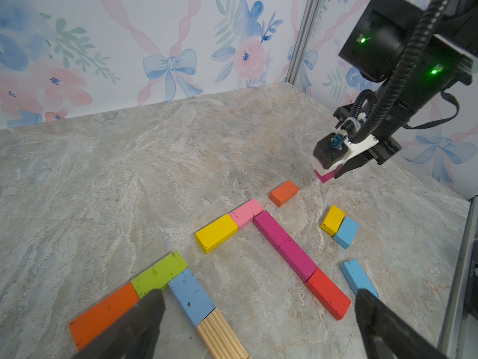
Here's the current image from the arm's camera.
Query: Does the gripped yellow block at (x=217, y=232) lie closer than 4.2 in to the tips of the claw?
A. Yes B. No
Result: B
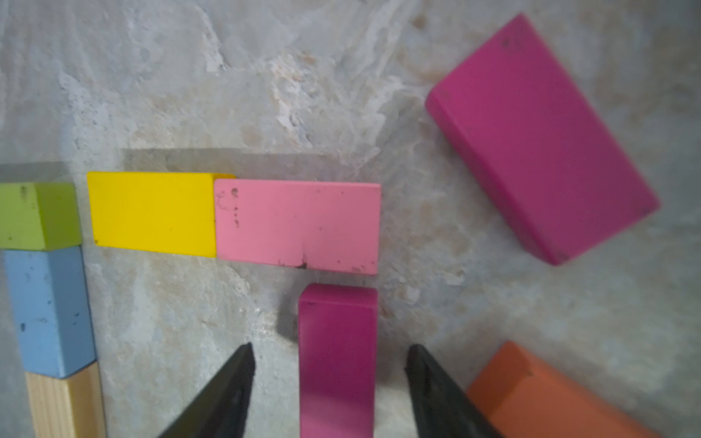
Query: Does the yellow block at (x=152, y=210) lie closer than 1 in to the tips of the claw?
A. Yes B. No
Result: B
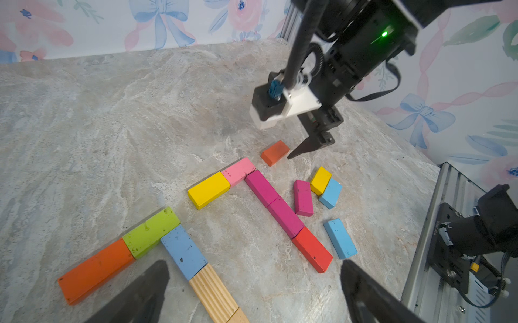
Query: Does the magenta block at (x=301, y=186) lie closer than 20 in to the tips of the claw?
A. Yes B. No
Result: A
